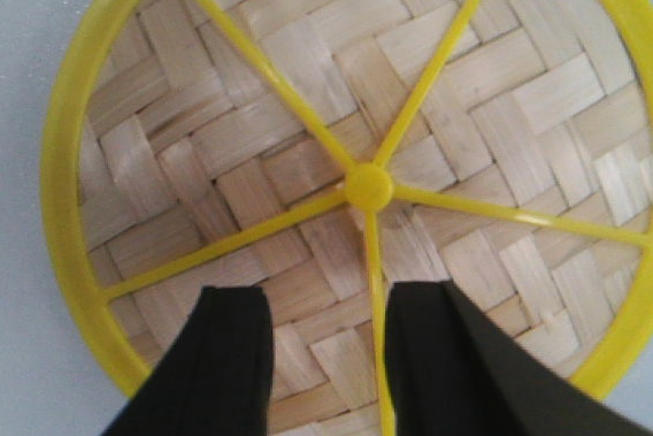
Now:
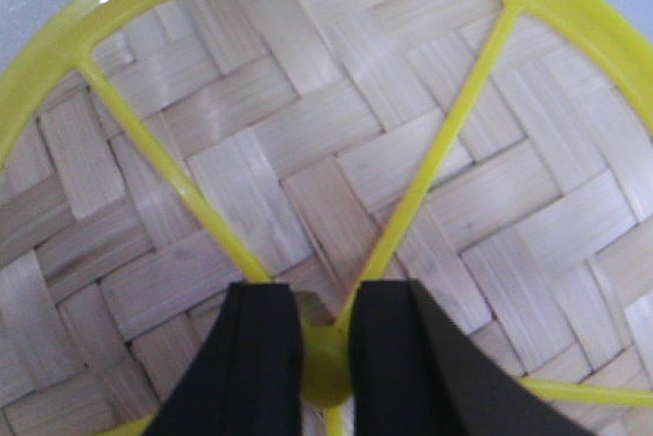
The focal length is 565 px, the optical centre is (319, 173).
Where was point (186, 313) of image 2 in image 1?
[260, 156]
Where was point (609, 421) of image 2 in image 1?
[581, 249]
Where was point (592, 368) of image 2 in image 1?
[568, 206]
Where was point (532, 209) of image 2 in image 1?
[525, 81]
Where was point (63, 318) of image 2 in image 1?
[161, 164]
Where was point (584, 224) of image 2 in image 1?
[565, 94]
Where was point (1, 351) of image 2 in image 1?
[108, 195]
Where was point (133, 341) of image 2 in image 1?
[218, 178]
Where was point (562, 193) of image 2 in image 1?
[548, 69]
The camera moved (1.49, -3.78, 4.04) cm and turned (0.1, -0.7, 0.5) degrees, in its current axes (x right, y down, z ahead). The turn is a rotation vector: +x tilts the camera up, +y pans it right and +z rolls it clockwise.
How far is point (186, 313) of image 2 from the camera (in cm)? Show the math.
Same point in image 1: (260, 156)
Lens distortion: small
Without the rotation = (260, 156) rotated by (-0.1, 0.7, -0.5) degrees = (267, 157)
Parallax in y = 157 − 313 = -156 px
Pixels from centre = 157 − 173 = -16 px
Depth = (focal length × move down − pixels from centre × move ahead) / parallax = (565 × (-3.78) − (-16) × 4.04) / (-156) = (-2135.7 − (-64.64)) / (-156) = -2071.06 / (-156) = 13.3 cm
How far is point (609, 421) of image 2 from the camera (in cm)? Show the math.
Same point in image 1: (581, 249)
Lens distortion: small
Without the rotation = (581, 249) rotated by (-0.1, 0.7, -0.5) degrees = (590, 248)
Parallax in y = 248 − 421 = -173 px
Pixels from centre = 248 − 173 = 75 px
Depth = (focal length × move down − pixels from centre × move ahead) / parallax = (565 × (-3.78) − 75 × 4.04) / (-173) = (-2135.7 − 303) / (-173) = -2438.7 / (-173) = 14.1 cm
